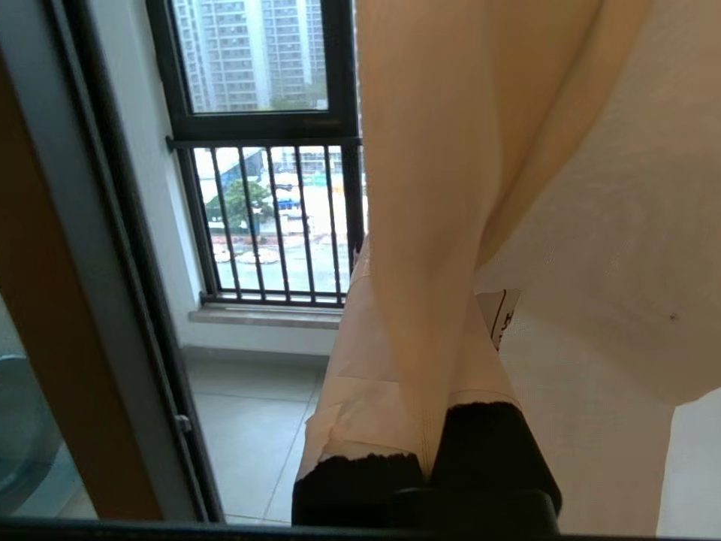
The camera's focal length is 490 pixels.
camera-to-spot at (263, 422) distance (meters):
2.1
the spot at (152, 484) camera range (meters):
0.5
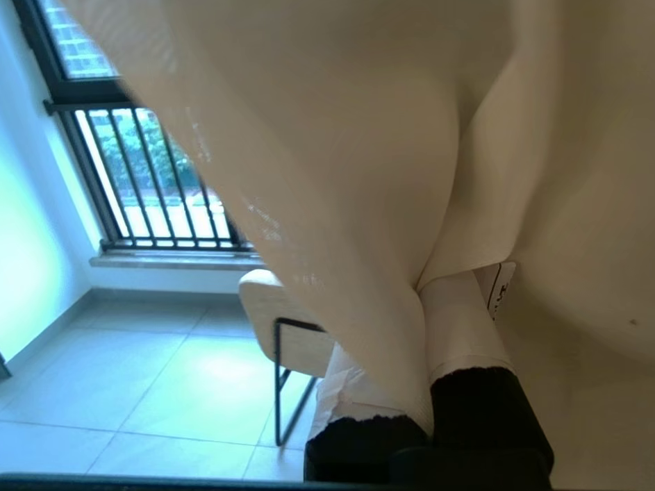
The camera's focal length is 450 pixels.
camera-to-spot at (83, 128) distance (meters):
2.4
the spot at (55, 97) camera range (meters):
2.3
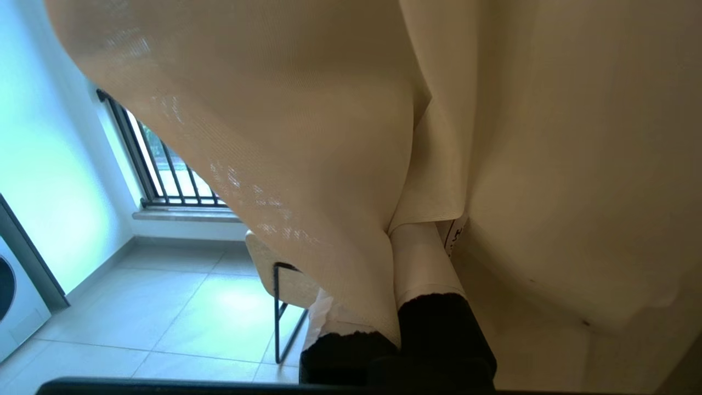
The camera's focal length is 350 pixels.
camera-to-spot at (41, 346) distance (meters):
1.9
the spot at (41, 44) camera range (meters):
1.9
